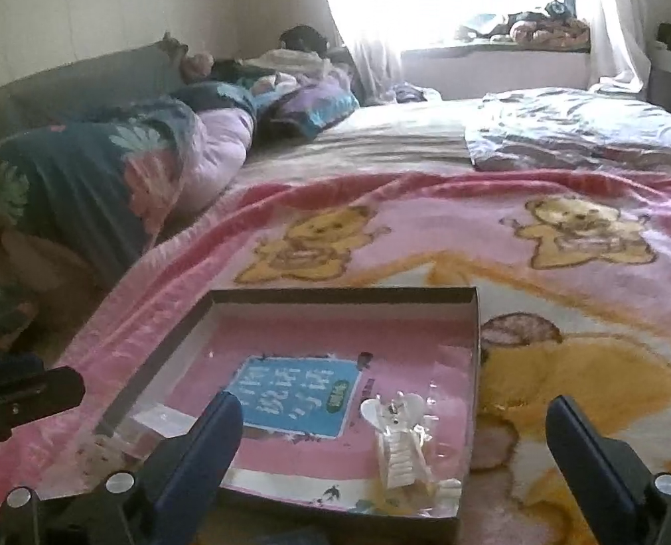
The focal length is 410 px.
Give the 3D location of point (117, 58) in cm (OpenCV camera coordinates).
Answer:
(-111.4, -105.2, 160.3)

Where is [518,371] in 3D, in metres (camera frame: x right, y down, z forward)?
(0.148, 0.081, 0.303)

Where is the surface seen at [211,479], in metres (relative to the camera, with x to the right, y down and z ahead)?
(-0.033, 0.052, 0.092)

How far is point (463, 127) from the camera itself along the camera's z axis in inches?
42.37

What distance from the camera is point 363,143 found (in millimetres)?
1096

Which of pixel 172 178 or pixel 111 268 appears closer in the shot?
pixel 111 268

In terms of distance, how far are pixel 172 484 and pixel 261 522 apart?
0.667 ft

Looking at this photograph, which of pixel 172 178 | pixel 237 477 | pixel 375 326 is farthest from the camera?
pixel 172 178

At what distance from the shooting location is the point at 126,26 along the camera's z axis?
1.694 m

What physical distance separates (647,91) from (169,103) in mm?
2667

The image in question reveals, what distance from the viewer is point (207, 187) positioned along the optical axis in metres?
0.845

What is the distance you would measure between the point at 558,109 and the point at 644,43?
5.468ft

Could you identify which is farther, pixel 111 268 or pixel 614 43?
pixel 614 43

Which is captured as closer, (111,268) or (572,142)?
(111,268)

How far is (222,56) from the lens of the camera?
8.043ft

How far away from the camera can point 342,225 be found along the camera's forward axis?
622 mm

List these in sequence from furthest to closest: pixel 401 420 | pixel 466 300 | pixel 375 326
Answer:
pixel 375 326 → pixel 466 300 → pixel 401 420

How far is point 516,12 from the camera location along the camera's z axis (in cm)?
221.1

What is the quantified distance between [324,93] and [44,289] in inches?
47.82

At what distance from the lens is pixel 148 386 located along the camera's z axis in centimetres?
36.1

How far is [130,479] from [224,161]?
0.920 m

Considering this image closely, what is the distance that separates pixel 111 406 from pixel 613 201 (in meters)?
0.701

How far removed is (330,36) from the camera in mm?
2486
